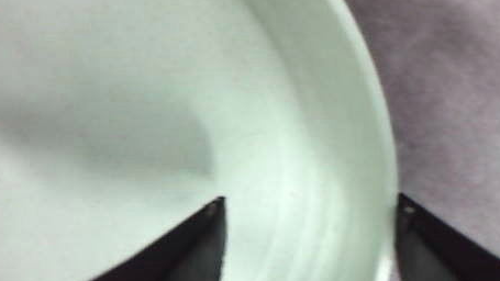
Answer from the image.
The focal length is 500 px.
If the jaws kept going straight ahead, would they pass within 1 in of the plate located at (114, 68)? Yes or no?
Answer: no
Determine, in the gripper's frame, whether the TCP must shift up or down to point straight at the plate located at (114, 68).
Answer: up
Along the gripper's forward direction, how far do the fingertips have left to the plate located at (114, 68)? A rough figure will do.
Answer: 3 cm
